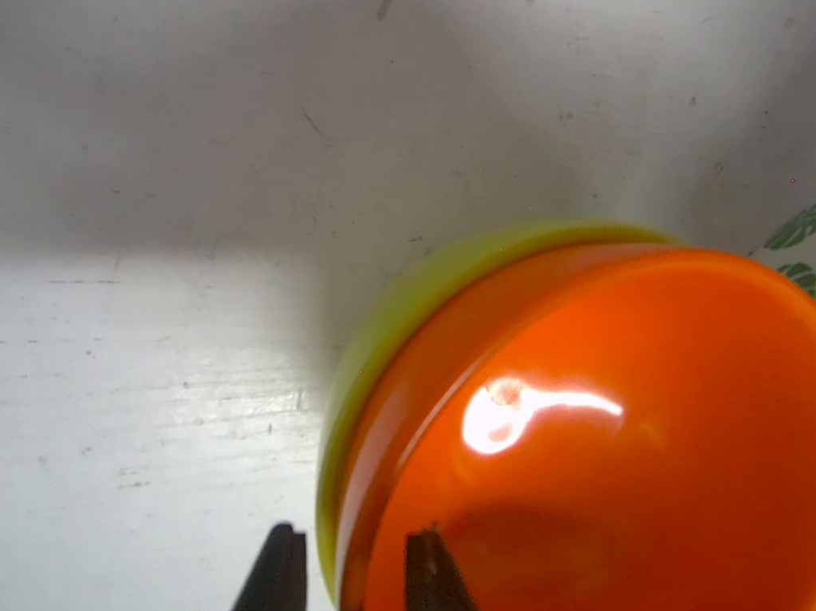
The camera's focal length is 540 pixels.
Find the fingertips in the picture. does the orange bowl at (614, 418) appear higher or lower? The orange bowl at (614, 418) is higher in the picture.
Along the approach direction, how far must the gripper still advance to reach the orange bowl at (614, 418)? Around 1.7 inches to go.
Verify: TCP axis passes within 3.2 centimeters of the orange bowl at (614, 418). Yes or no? No.
